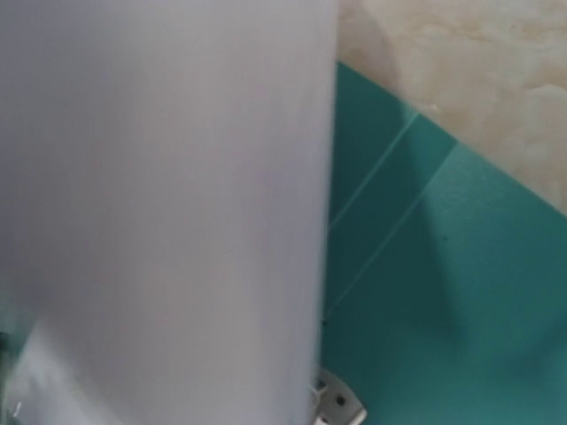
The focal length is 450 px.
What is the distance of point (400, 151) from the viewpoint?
195 millimetres

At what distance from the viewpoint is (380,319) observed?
0.185m

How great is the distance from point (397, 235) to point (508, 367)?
0.070m

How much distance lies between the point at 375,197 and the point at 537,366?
96mm

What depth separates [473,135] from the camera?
0.191 metres

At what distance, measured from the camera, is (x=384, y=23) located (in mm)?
208

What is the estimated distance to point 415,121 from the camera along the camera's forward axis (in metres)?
0.197

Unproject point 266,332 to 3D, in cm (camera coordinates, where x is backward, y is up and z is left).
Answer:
(-18.9, -5.3, 0.7)

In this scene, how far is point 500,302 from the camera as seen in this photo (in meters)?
0.174

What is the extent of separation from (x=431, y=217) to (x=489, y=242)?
25mm

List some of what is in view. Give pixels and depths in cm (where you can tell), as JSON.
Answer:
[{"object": "blurred sheet", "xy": [160, 195]}, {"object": "folder", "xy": [426, 291], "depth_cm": 18.2}]

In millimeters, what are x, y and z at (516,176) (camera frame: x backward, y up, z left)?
(-184, 11, -98)

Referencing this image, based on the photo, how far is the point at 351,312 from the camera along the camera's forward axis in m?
0.188

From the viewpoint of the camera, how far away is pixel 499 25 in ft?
0.631
